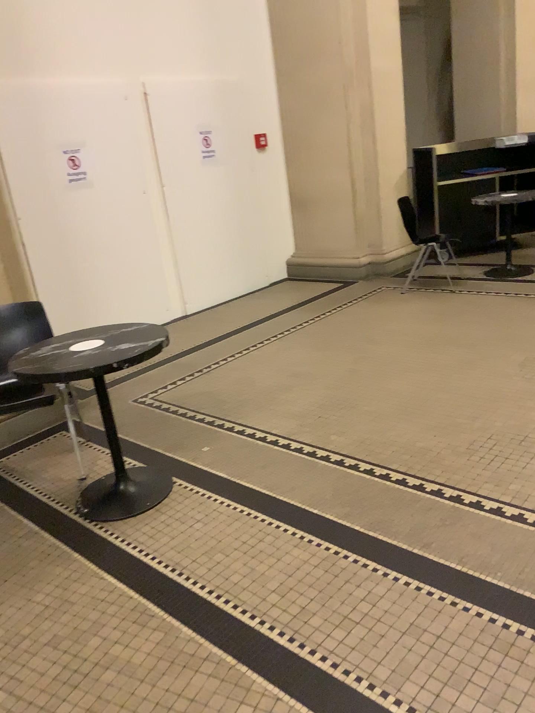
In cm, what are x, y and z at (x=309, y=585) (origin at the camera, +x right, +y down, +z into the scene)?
(14, 79, 197)

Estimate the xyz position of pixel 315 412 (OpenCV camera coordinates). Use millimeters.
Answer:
(268, 349, 3252)

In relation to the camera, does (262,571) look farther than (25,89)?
No

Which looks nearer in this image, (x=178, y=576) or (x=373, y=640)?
(x=373, y=640)

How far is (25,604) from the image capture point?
6.77ft

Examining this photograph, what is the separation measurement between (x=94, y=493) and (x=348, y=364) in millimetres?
1836

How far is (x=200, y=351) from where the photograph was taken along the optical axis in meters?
4.52

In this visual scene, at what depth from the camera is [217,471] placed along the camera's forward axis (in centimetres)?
279

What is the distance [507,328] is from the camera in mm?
4094

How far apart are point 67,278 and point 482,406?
3.35 m

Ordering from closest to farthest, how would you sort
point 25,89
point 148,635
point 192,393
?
point 148,635 < point 192,393 < point 25,89

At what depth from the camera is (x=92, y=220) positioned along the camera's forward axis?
4.91 m

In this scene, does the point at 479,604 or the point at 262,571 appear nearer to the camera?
the point at 479,604

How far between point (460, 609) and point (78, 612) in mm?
1237

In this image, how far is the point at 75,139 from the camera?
474 cm

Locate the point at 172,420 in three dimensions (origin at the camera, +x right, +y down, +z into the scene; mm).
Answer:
(-537, 413, 3395)

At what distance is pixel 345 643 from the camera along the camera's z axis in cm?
171

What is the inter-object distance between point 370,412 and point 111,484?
1.37m

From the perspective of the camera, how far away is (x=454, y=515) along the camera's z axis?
7.28 ft

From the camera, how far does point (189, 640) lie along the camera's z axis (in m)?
1.80

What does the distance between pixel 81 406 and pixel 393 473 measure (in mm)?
1977

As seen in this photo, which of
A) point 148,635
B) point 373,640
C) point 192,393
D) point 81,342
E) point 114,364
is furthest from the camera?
point 192,393

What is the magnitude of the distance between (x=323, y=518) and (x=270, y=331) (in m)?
2.61
